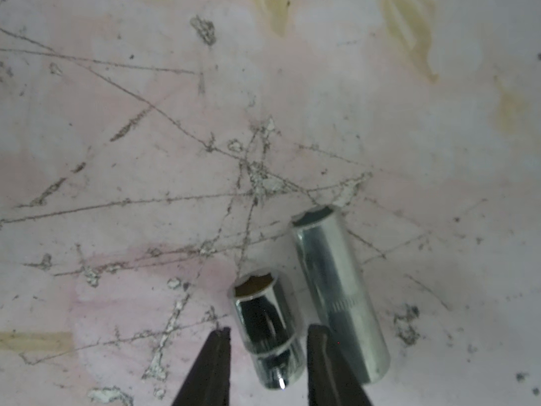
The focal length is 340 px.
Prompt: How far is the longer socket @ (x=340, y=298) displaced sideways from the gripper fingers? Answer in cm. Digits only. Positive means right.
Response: 2.1

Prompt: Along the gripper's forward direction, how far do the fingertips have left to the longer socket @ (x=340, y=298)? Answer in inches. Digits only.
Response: 0.3

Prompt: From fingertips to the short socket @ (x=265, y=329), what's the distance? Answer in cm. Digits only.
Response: 0.5

